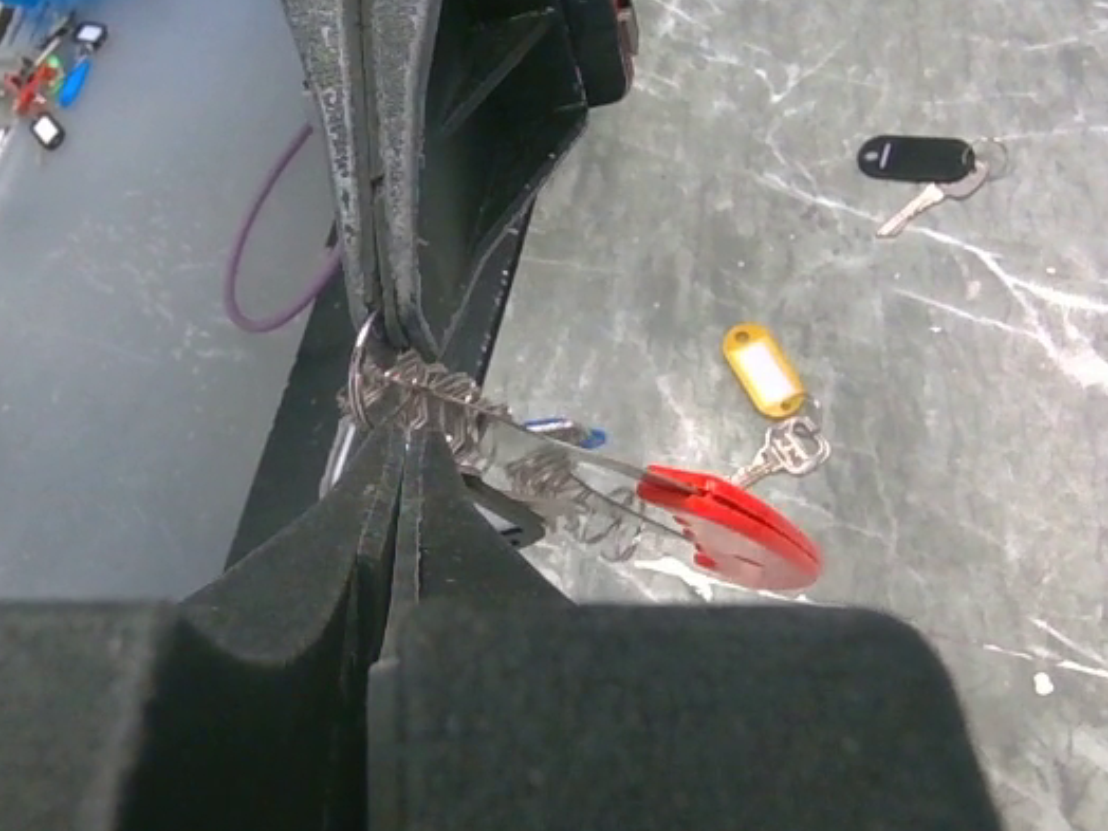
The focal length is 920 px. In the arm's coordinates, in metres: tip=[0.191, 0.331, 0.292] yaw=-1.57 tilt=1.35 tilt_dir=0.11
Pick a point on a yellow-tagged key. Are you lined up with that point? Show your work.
Yellow-tagged key: pixel (766, 368)
Spot straight below the gripper: (729, 649)
Gap right in the picture ≈ 0.033 m
Gap up in the picture ≈ 0.118 m
Picture right, in the arm's axes = (cos(yaw), sin(yaw)) = (cos(-1.57), sin(-1.57)) = (0.001, -1.000)
Picture up, in the arm's axes = (-sin(yaw), cos(yaw)) = (1.000, 0.001)
Move = gap right * picture right + gap up * picture up = 0.033 * (0.001, -1.000) + 0.118 * (1.000, 0.001) = (0.118, -0.033) m
Goal = tip + move = (0.191, 0.331) + (0.118, -0.033) = (0.309, 0.298) m
Length of the move = sqrt(0.118^2 + (-0.033)^2) = 0.123 m
Lined up (within 0.02 m)? 0.123 >= 0.02, so no
